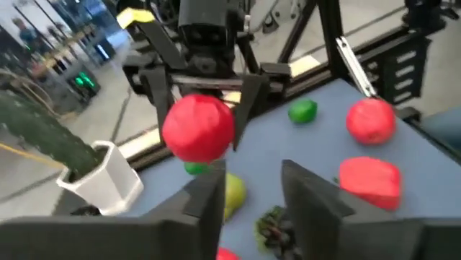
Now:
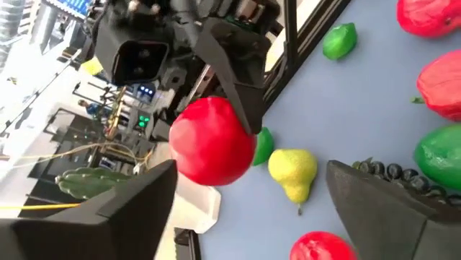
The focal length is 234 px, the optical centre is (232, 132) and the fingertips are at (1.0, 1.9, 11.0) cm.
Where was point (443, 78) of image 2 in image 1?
[355, 172]
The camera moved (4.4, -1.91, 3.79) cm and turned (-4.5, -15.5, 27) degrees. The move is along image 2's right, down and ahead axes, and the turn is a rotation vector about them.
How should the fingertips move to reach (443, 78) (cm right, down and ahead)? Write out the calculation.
Same point in image 1: (355, 172)
Lens distortion: small
Corrected for the turn = (355, 172) rotated by (4.5, 15.5, -27) degrees = (451, 71)
Shift in x = 451 − 443 = 8 px, too small to triangulate
Depth by eye ≈ 24.9 cm
Right of the camera ≈ 22.8 cm
Down from the camera ≈ -5.8 cm
Offset = (right, down, depth) − fingertips = (22.8, -5.8, 24.9) − (1.0, 1.9, 11.0) = (21.8, -7.7, 13.9) cm
Is that point where the fingertips would close? no
